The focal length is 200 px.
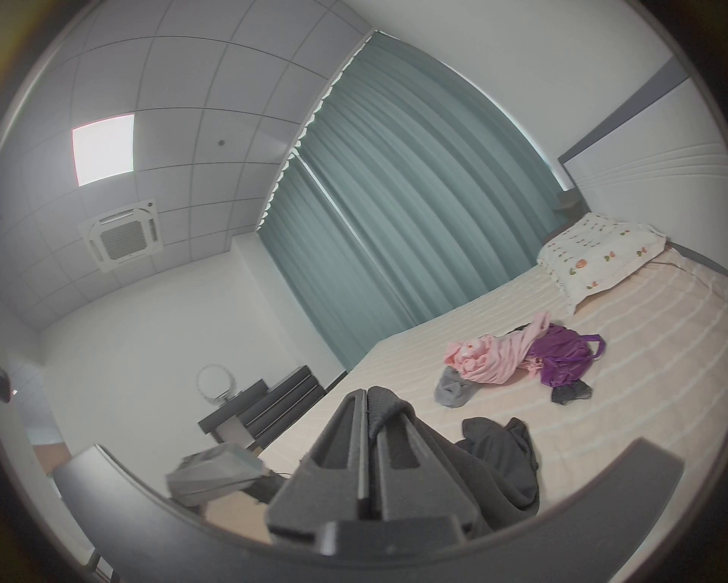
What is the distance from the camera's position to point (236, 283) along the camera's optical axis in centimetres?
293.0

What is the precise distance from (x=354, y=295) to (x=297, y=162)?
1.820 metres

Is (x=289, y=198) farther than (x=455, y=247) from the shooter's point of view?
Yes

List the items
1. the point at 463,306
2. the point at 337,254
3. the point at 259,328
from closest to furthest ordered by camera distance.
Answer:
the point at 463,306
the point at 337,254
the point at 259,328

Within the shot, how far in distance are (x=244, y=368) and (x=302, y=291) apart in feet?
4.709

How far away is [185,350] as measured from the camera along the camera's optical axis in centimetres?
205.5

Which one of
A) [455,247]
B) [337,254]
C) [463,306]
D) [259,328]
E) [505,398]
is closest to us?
[505,398]

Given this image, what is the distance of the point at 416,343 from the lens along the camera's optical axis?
4.082 ft

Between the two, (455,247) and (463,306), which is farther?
(455,247)

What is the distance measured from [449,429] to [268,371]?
2.859 meters

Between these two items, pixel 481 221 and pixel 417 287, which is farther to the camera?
pixel 417 287

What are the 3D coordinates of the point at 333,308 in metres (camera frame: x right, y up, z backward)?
(-0.409, -0.218, -2.655)

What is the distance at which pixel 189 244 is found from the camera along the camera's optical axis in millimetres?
2233

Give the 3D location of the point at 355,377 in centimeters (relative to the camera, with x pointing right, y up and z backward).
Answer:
(-5.6, -62.6, -137.9)

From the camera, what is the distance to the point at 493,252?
1352 millimetres

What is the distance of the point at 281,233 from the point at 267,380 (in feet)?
7.169

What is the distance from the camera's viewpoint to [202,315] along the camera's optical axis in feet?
7.847

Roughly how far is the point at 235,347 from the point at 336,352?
153.9 cm

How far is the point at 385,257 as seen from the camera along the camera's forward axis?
1922 millimetres

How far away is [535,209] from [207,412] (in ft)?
13.185

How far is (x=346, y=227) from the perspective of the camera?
2.054 meters

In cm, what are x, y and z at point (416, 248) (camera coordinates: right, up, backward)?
(47.3, 39.1, -170.8)

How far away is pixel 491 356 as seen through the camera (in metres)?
0.475
